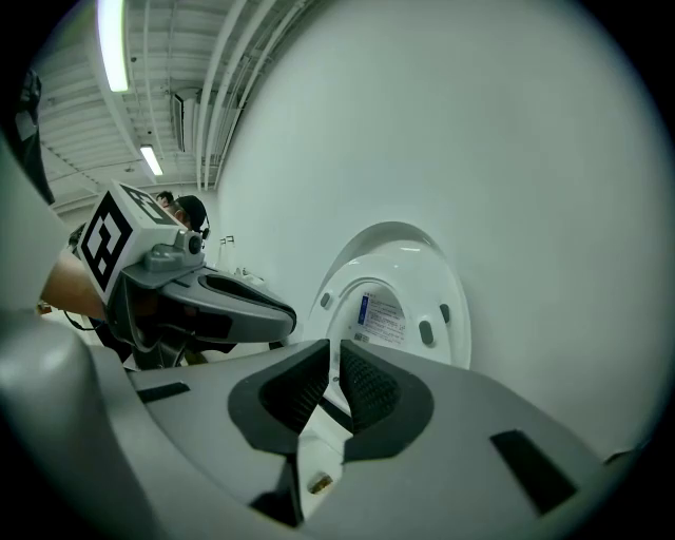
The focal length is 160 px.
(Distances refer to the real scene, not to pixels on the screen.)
The estimated distance from pixel 441,141 to pixel 392,227 is 25.1 cm.
Seen from the camera, pixel 315,206 lies at a depth of 65.7 cm.
Measured in 3D, the distance from pixel 408,254 to pixel 329,258 is 33.6 cm.
